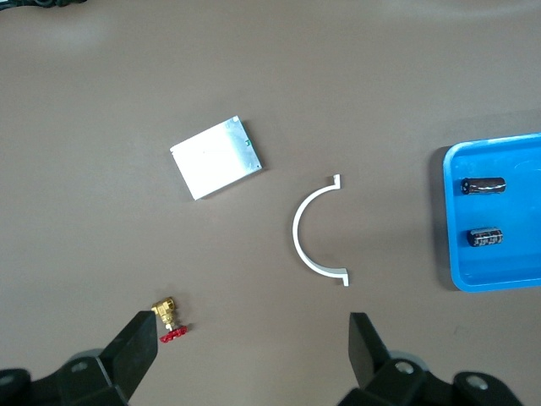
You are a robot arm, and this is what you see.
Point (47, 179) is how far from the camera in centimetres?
Point (47, 179) sits about 61.2cm away.
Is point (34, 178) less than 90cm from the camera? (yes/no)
yes
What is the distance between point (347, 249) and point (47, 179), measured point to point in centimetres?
Approximately 57.6cm.
